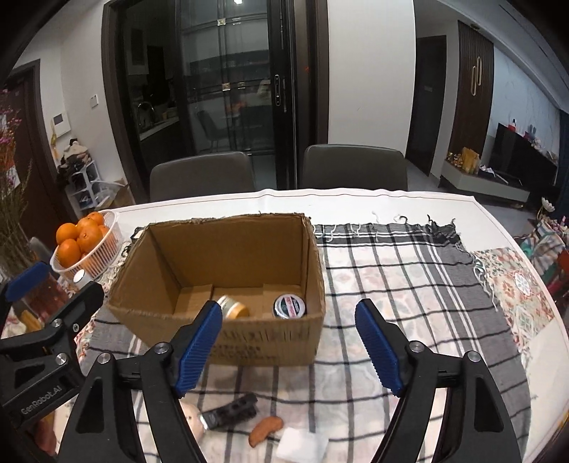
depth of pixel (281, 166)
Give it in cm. Maybe 153.6 centimeters.
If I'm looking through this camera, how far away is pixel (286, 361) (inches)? 9.8 inches, roughly.
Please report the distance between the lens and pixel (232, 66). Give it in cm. Pixel (232, 66) sits about 102.3 centimeters away.
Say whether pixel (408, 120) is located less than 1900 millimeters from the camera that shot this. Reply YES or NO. YES
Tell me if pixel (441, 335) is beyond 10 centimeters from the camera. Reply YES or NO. YES
